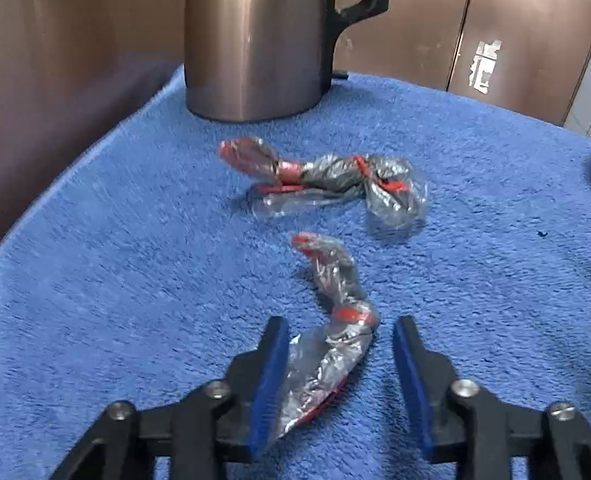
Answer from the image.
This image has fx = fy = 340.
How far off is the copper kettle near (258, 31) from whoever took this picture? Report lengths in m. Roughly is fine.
The camera is 0.24 metres from the copper kettle near (258, 31).

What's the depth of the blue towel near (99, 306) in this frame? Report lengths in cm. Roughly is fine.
About 17 centimetres from the camera.

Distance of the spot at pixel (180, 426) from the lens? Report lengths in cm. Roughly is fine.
I'd estimate 7 centimetres.

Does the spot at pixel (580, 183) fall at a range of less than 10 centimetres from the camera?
no

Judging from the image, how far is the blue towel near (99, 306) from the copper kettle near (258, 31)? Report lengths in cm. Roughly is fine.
Approximately 24 centimetres.

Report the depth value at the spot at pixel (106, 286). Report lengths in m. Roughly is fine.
It's roughly 0.17 metres from the lens.

